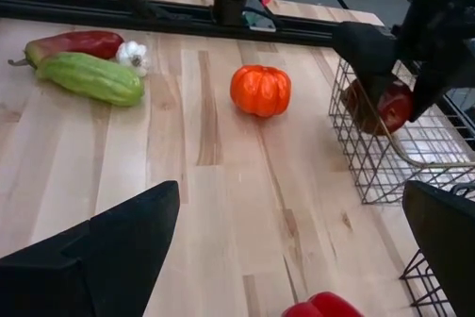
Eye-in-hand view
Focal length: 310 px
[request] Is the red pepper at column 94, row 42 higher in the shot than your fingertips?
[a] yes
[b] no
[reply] [a]
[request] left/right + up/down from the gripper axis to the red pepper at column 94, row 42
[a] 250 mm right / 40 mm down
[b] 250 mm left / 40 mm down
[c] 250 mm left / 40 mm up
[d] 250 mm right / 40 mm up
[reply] [c]
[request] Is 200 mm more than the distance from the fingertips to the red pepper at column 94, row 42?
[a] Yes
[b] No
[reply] [b]
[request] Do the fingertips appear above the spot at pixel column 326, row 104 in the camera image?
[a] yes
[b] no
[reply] [b]
